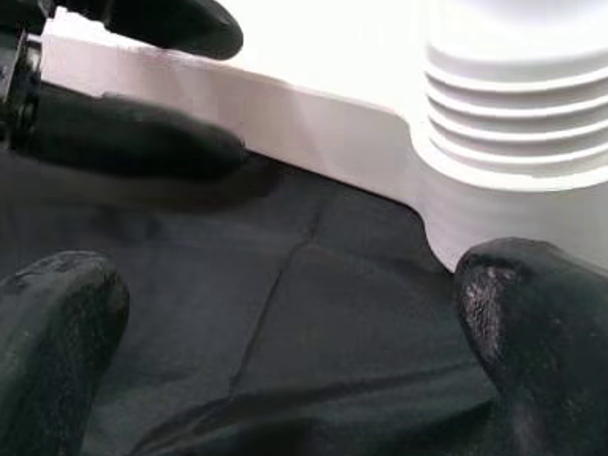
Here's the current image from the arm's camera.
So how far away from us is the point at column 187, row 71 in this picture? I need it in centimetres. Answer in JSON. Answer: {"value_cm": 23}
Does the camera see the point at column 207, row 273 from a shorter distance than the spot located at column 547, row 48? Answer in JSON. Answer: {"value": false}
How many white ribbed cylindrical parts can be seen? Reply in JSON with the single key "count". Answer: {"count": 1}
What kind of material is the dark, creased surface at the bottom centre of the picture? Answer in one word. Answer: Fabric
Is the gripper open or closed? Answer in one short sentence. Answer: The gripper is open.
